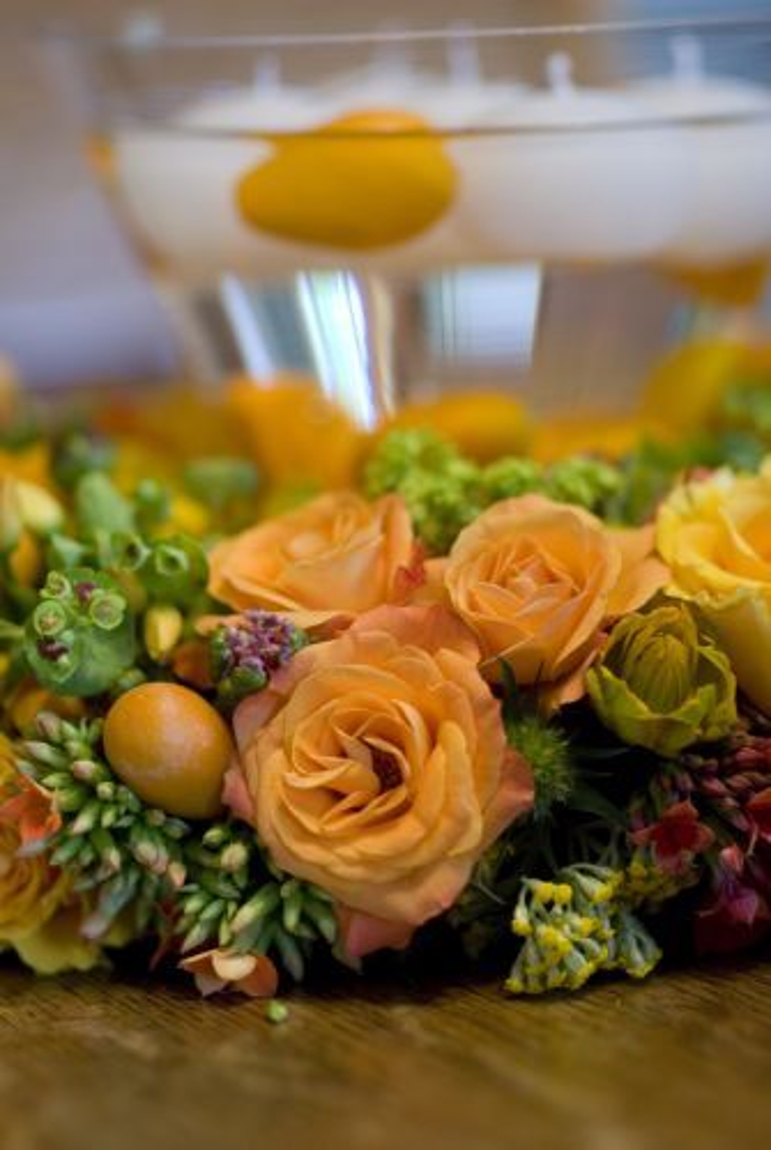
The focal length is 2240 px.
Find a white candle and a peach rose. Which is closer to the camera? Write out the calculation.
White candle: pixel (571, 178), depth ≈ 54.5 cm
Peach rose: pixel (378, 769), depth ≈ 43.4 cm
Comparison: 43.4 < 54.5
Closer: peach rose
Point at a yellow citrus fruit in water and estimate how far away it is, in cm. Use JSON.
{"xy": [353, 182], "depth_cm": 54.6}
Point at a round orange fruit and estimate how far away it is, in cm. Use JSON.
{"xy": [169, 748], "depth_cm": 44.1}
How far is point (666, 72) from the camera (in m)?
0.57
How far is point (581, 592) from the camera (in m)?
0.45
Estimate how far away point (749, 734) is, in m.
0.45
